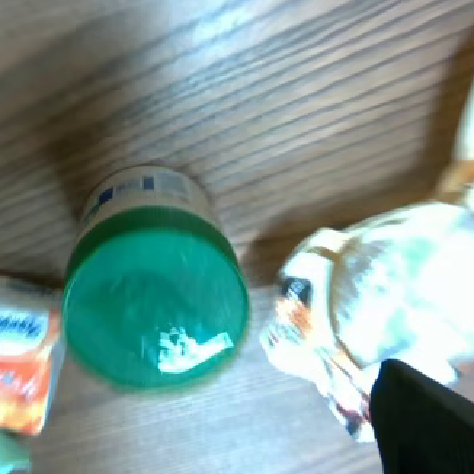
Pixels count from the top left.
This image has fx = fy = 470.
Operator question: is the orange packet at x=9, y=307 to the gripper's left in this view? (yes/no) Yes.
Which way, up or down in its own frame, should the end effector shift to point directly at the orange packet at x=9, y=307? Down.
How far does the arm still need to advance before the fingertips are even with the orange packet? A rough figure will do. 11 cm.
